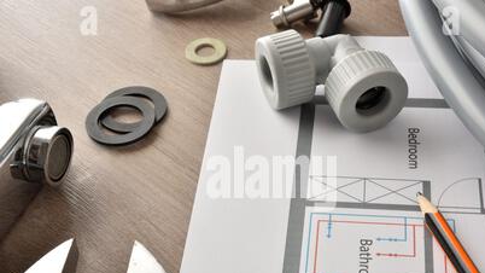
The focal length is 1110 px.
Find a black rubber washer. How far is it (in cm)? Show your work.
Position in the image: (121, 138)
Edge pixels: (87, 127), (155, 115)
Size in pixels = sqrt((155 - 87)**2 + (127 - 115)**2) = 69 px
Real size ~ 3.3 cm
Depth = focal length * real size / size in pixels = 1110 * 3.3 / 69 = 53.1 cm
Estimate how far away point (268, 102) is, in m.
0.530
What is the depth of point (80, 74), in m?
0.555
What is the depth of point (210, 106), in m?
0.532
